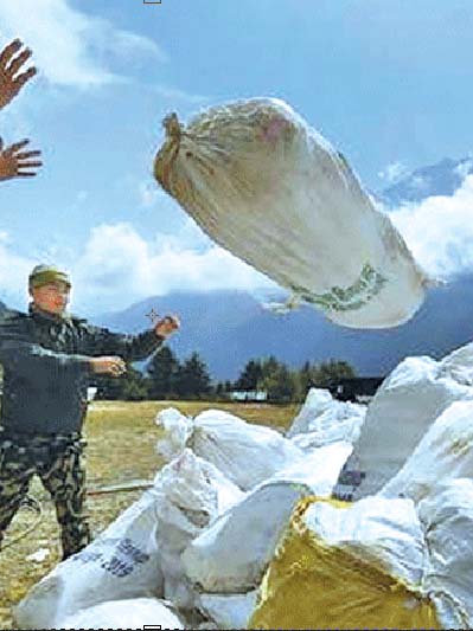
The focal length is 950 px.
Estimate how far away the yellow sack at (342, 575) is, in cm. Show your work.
Edge pixels: (247, 624), (441, 626)
Actual size ≈ 24.4 cm
Size in pixels = √((441 − 247)² + (626 − 624)²) = 194 px
Depth = focal length × actual size / size in pixels = 950 × 24.4 / 194 = 119.5 cm
